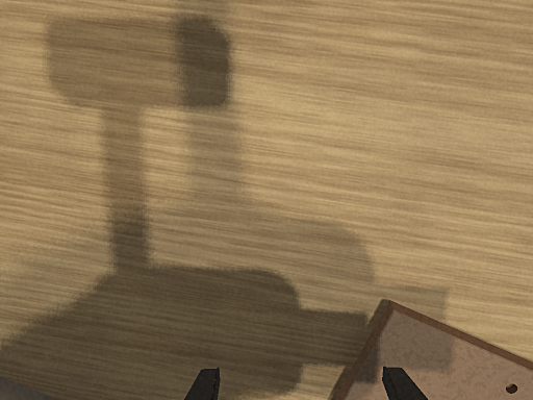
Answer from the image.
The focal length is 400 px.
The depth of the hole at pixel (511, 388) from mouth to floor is 0.3 cm.
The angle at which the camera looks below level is 76 degrees.
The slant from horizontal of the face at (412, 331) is 0 degrees.
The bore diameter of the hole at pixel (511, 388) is 0.4 cm.
